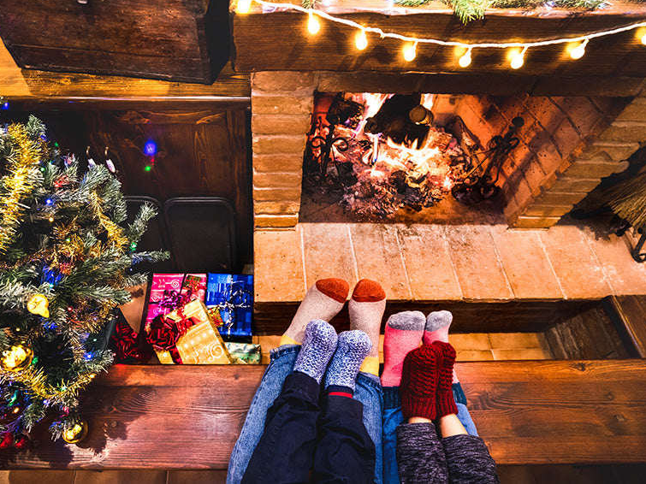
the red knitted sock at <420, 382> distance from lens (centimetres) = 105
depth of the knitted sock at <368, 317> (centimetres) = 122
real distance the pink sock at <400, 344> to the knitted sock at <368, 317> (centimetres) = 11
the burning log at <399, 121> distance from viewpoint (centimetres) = 148
